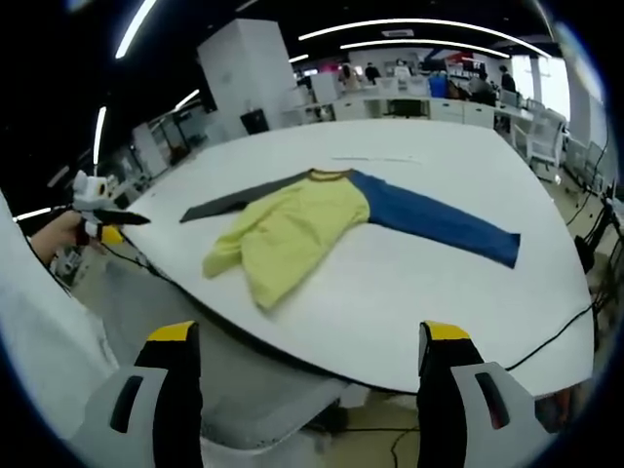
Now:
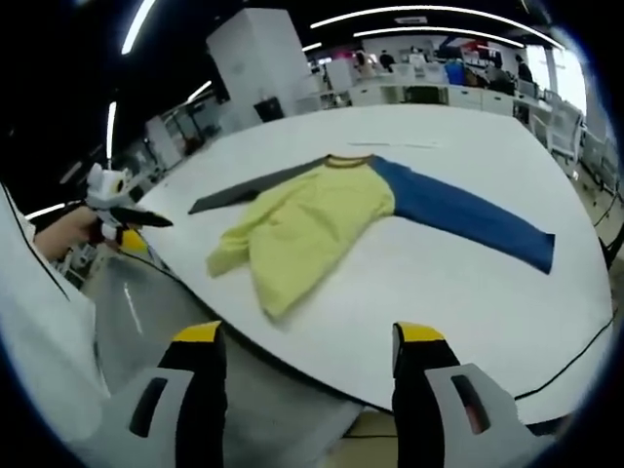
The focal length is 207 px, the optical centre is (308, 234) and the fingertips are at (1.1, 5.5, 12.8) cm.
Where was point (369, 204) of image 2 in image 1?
[347, 214]
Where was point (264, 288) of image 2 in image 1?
[256, 286]
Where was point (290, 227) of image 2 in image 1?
[277, 234]
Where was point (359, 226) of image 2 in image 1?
[337, 233]
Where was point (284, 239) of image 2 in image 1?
[272, 244]
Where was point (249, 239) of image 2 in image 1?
[240, 244]
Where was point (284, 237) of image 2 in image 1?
[272, 242]
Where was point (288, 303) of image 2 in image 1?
[276, 298]
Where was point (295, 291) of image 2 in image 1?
[283, 287]
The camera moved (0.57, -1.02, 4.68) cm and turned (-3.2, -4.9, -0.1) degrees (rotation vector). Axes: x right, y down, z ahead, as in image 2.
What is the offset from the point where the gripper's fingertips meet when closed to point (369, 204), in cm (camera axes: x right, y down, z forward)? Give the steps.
Match in image 1: (347, 214)
Lens distortion: small
Corrected for the turn = (347, 214) rotated by (3.2, 4.9, 0.1) degrees = (366, 202)
Parallax in x = 366 - 369 = -3 px, too small to triangulate
Estimated depth ≈ 34.2 cm
Right of the camera ≈ 10.4 cm
Down from the camera ≈ -5.2 cm
From the fingertips = (right, down, depth) - fingertips = (10.4, -5.2, 34.2) - (1.1, 5.5, 12.8) = (9.3, -10.7, 21.4) cm
Would closing now pinch that exact spot? no
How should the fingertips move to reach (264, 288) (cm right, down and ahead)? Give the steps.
Match in image 1: (256, 286)
Lens distortion: too large to triangulate
Estimated depth ≈ 26.6 cm
Right of the camera ≈ -5.9 cm
Down from the camera ≈ 7.2 cm
From the fingertips = (right, down, depth) - fingertips = (-5.9, 7.2, 26.6) - (1.1, 5.5, 12.8) = (-7.0, 1.7, 13.8) cm
Would closing now pinch that exact spot? no
